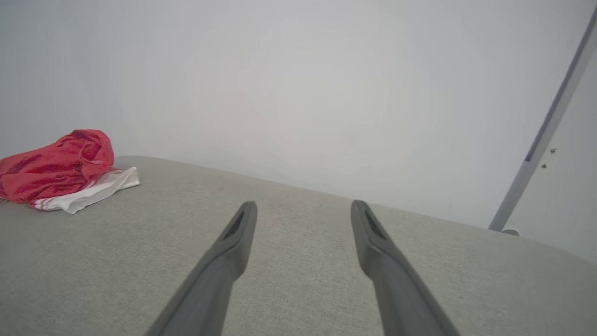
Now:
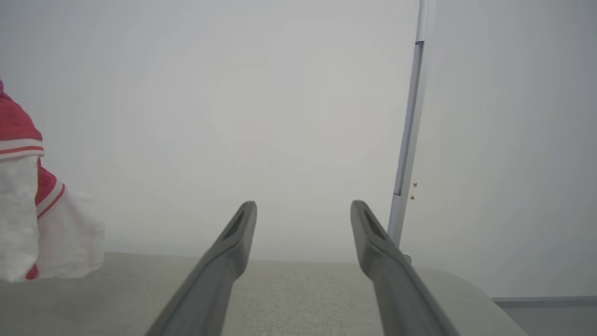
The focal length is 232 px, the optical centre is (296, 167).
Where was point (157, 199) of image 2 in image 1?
[266, 129]
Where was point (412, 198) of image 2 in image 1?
[544, 166]
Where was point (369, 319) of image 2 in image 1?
[491, 276]
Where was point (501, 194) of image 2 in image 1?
out of view
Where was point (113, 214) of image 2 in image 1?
[227, 138]
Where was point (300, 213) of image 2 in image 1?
[403, 162]
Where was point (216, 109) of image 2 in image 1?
[335, 38]
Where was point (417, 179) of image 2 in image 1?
[556, 146]
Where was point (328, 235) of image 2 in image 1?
[430, 190]
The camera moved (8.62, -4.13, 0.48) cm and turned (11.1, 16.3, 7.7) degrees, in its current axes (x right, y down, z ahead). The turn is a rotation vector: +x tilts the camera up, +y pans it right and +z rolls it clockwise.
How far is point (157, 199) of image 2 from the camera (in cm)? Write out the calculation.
In image 1: (266, 129)
Lens distortion: small
Without the rotation = (266, 129) rotated by (-11.1, -16.3, -7.7) degrees = (193, 183)
Disparity in x = 193 - 157 = 36 px
Pixels from centre = 193 - 296 = -103 px
Depth = (focal length * move right - pixels from centre * move ahead) / disparity = (232 * 8.62 - (-103) * 0.48) / 36 = (1999.84 - (-49.44)) / 36 = 2049.28 / 36 = 56.9 cm
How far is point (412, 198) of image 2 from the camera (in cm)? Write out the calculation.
In image 1: (544, 166)
Lens distortion: too large to triangulate
Estimated depth: about 64.0 cm
